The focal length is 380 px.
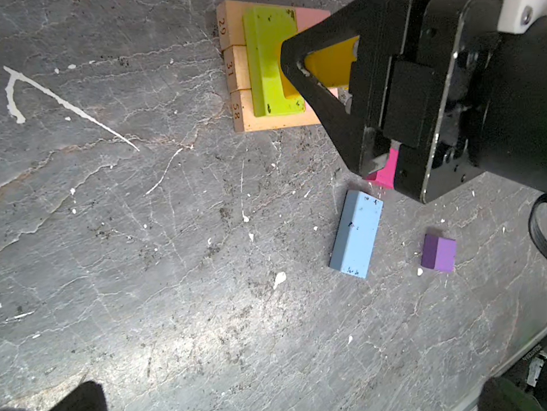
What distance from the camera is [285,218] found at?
0.914 ft

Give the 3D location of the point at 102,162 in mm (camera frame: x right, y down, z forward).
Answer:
(-92, -22, 213)

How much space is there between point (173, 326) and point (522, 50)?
221 millimetres

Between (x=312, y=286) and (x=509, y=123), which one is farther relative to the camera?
(x=312, y=286)

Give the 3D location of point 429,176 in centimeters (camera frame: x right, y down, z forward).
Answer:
(5.4, -1.0, 13.0)

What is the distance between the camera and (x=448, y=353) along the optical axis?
1.307ft

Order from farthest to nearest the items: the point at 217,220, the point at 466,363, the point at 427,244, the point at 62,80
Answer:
1. the point at 466,363
2. the point at 427,244
3. the point at 217,220
4. the point at 62,80

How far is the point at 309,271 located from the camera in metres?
0.294

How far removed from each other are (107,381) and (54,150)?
0.399 feet

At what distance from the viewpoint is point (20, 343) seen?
7.96 inches

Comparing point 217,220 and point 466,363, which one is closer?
point 217,220

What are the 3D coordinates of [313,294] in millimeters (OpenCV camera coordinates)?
(32, 63, 299)

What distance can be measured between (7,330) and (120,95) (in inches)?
4.87

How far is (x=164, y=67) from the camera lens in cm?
22.6

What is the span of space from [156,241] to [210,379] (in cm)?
9.4

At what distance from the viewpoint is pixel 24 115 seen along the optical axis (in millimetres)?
194

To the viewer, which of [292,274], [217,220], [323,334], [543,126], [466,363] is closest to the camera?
[543,126]

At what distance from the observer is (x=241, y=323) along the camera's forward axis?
0.874ft

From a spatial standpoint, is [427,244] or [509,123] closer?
[509,123]

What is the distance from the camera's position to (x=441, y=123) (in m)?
0.125

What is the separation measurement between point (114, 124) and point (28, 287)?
89 mm

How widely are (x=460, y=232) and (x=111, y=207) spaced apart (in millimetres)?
338

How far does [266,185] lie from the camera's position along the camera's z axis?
0.881 ft
